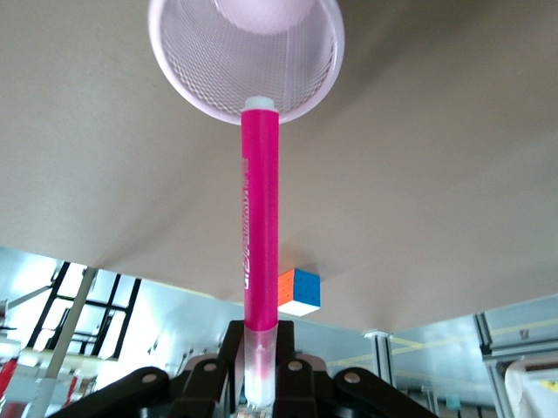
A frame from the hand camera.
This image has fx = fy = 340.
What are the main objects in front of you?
A pink marker, a pale mesh cup and a coloured cube
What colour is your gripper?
Your gripper is black.
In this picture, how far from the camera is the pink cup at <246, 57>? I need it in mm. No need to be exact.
207 mm.
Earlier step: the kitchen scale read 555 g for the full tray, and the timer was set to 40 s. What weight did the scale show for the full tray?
The scale showed 555 g for the full tray.
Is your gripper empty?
No, it isn't
